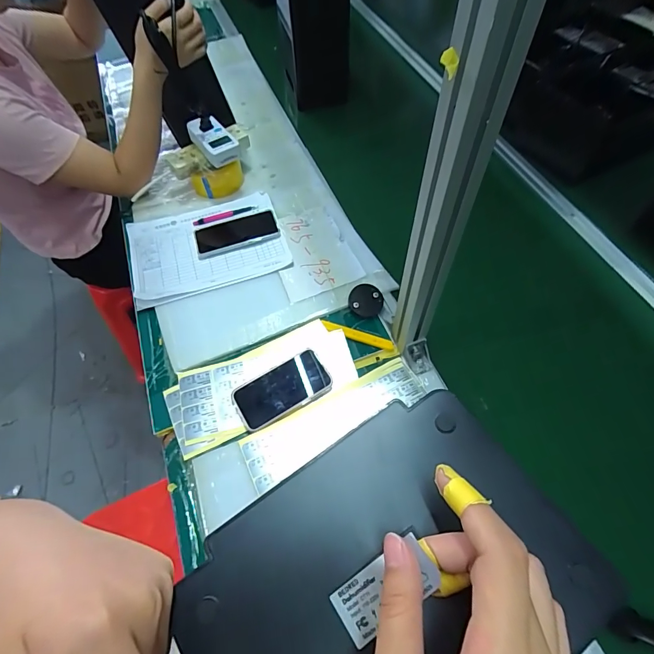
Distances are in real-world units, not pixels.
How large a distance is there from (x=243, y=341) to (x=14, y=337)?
1.52 m

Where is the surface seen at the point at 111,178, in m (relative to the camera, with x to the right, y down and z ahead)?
(-0.433, -0.298, 0.806)

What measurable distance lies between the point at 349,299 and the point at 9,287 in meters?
1.73

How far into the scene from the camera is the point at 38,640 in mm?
150

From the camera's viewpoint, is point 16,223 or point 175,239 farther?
point 16,223

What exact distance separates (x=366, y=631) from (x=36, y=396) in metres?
1.77

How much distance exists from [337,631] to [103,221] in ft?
3.41

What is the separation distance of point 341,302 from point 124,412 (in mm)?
1057

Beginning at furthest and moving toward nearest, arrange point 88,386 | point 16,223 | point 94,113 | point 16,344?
point 94,113 → point 16,344 → point 88,386 → point 16,223

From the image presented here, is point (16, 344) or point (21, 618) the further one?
point (16, 344)

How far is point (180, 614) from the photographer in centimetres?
19.6

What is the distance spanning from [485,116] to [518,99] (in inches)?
26.31

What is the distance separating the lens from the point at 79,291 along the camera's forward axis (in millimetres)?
1755

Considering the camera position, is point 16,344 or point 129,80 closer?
point 129,80

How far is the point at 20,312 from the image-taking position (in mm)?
1697

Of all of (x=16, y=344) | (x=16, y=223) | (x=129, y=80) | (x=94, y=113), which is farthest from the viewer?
(x=94, y=113)

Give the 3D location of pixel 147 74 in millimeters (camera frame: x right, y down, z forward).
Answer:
(-329, -462, 734)

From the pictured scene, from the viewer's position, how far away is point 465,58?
289mm

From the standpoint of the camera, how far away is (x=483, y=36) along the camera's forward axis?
274mm

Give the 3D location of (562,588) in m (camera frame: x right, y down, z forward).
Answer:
(0.114, 0.126, 0.194)

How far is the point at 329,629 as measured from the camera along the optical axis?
19.2 centimetres

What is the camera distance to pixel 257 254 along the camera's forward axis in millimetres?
773

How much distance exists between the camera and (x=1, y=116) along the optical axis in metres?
0.64
